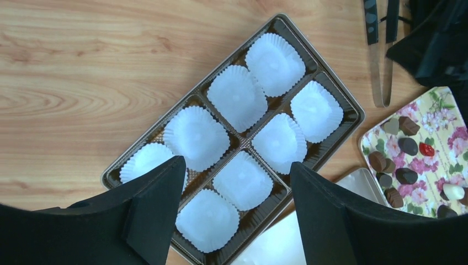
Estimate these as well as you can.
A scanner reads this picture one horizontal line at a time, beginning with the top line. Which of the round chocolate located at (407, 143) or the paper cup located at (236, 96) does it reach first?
The paper cup
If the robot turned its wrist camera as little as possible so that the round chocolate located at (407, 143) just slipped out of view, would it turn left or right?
Left
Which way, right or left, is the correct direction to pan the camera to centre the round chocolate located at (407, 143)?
Right
